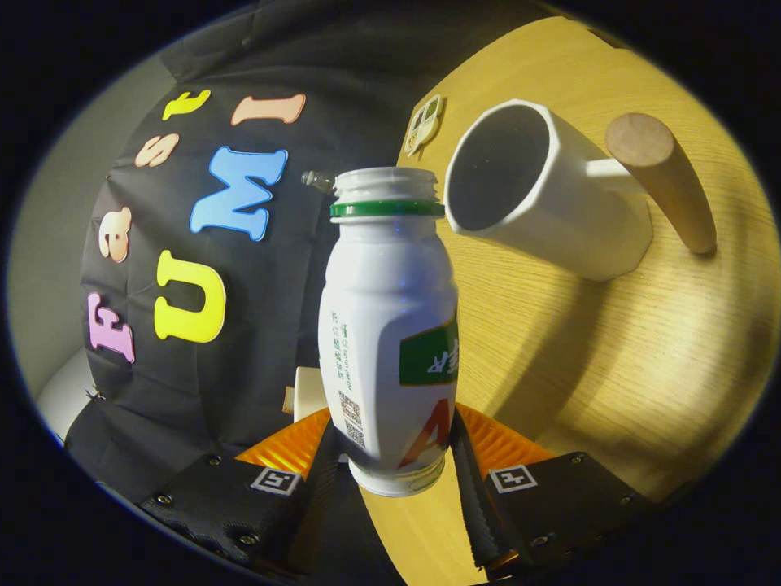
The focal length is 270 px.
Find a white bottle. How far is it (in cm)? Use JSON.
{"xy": [390, 347], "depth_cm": 8.4}
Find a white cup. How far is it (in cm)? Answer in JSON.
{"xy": [545, 198], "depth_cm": 8.7}
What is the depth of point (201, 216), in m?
0.637
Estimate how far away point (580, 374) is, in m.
0.162
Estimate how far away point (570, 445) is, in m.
0.148
